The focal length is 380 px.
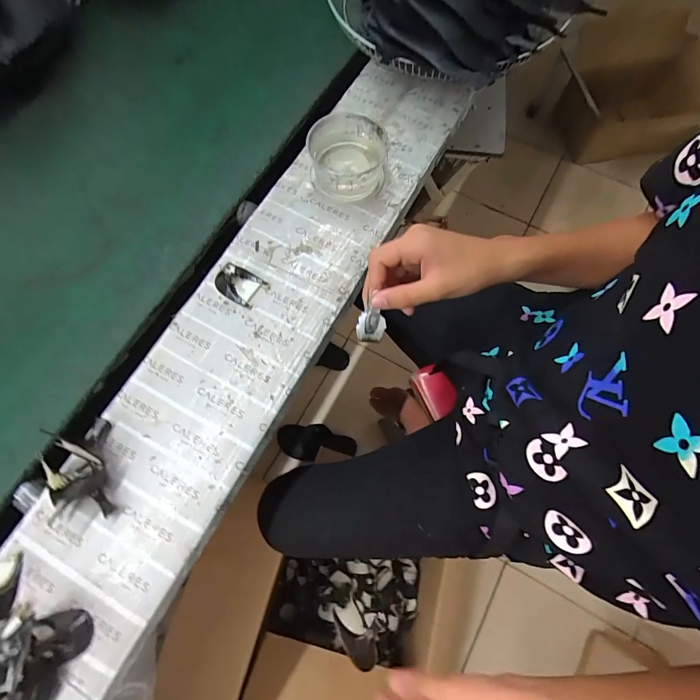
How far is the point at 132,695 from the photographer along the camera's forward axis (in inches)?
23.69

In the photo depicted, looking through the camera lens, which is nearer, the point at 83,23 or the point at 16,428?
the point at 16,428

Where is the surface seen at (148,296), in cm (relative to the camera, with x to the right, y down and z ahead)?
(-30.1, -8.0, 57.5)

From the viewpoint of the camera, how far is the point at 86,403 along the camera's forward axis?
0.522m

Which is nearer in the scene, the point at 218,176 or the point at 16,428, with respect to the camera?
the point at 16,428

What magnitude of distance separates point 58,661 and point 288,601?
681mm

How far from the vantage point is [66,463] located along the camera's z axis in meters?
0.475

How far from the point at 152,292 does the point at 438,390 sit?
46.9 centimetres

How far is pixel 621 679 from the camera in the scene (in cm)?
34.1

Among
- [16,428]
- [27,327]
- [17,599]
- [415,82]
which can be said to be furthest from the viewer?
[415,82]

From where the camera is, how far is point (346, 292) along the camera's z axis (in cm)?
55.4

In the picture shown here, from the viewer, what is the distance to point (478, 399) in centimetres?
46.0

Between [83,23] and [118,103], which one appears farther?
[83,23]

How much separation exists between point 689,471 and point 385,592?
99.9cm

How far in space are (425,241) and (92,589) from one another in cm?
52.5

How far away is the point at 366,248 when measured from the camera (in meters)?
0.574

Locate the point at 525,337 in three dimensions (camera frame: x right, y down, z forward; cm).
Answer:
(20.1, -1.5, 44.0)

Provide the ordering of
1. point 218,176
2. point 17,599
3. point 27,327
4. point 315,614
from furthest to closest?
point 315,614, point 218,176, point 27,327, point 17,599

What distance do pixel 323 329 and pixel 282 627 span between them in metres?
0.868

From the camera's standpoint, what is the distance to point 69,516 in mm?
462

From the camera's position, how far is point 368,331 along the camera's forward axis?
389 mm

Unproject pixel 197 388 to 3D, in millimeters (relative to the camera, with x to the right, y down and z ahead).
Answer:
(-201, 50, 507)

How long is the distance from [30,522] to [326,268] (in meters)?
0.488
